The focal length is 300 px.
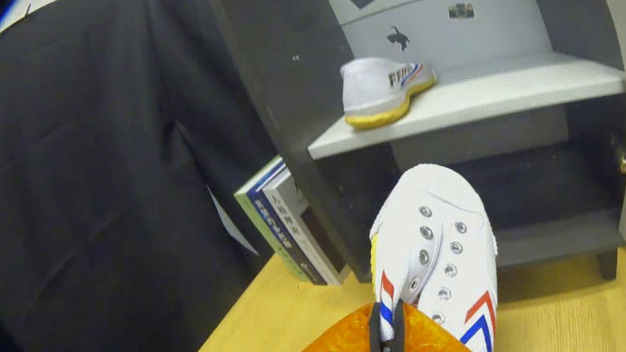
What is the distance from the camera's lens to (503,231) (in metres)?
0.30

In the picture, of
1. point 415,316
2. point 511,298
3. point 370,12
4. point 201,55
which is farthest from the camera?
point 201,55

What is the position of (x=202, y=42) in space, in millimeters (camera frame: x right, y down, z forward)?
(-320, -399, 683)

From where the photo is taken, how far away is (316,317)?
1.520 feet

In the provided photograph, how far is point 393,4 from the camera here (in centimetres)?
40.7

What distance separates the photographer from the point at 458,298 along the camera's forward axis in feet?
0.41

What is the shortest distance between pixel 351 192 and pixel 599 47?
361 mm

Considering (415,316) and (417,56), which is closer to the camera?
(415,316)

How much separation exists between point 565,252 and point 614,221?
0.283 ft

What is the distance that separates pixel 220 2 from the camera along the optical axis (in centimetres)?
24.3

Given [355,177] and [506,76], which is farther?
[355,177]

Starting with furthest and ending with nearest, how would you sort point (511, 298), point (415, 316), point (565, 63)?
1. point (511, 298)
2. point (565, 63)
3. point (415, 316)

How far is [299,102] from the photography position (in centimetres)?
32.5

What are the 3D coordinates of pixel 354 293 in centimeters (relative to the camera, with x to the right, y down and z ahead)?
(6.2, 23.4, 47.8)

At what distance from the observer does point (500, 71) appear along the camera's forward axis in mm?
300

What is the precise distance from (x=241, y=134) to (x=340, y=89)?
443mm

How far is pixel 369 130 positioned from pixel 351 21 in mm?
311

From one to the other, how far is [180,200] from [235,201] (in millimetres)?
173

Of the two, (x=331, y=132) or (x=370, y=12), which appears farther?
(x=370, y=12)

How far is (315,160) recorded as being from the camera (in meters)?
0.33

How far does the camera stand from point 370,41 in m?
0.46

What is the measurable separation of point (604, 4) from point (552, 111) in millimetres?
321

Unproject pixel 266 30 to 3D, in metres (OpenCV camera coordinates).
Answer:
(-0.064, -0.186, 0.298)
